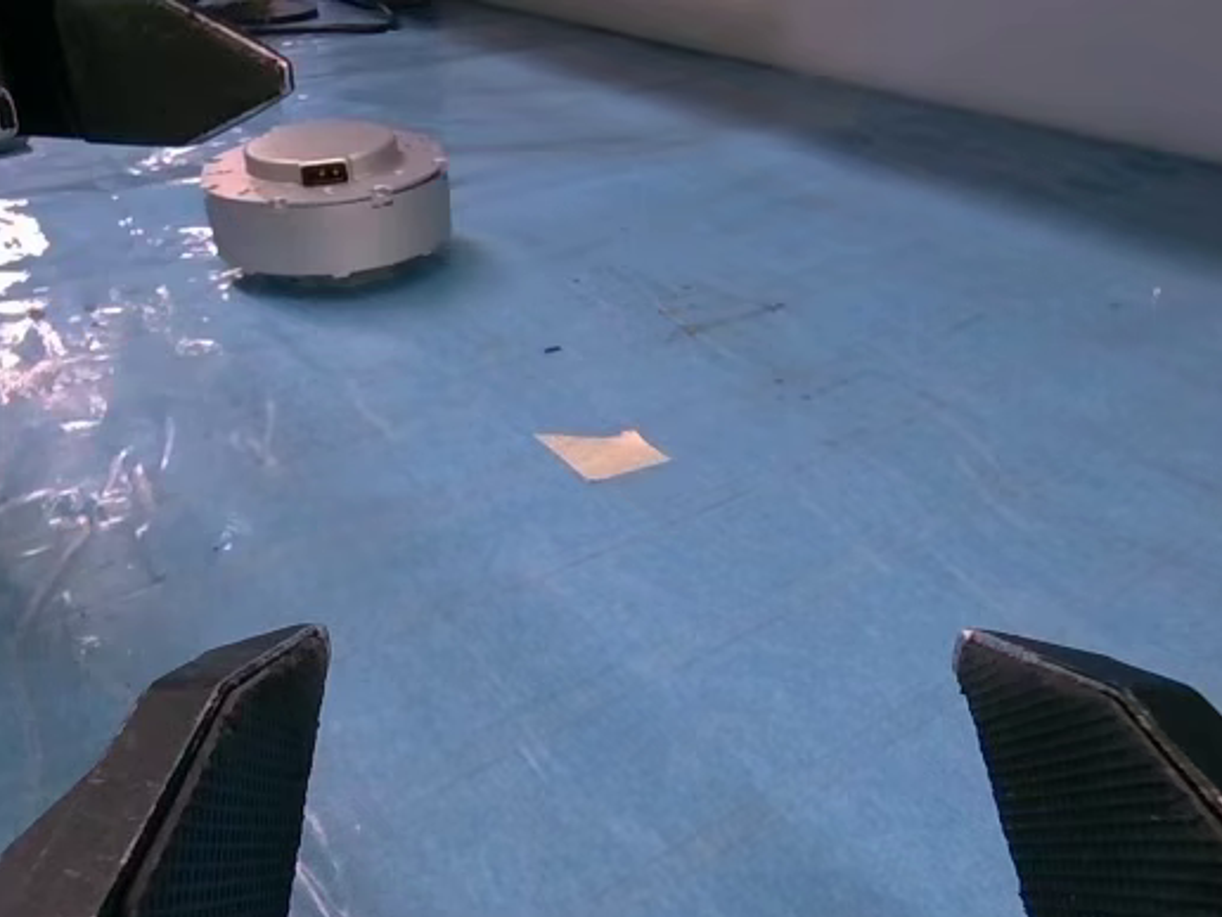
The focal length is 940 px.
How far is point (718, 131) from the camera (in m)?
0.538
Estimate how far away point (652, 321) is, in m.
0.330
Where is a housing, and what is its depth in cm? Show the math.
Position in the image: (330, 200)
Endpoints: (204, 200), (448, 200)
Size in the image = 448 - 204 = 244 px
True size: about 8.6 cm
Depth = focal length * true size / size in the image = 940 * 8.6 / 244 = 33.1 cm
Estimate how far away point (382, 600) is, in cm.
20.8
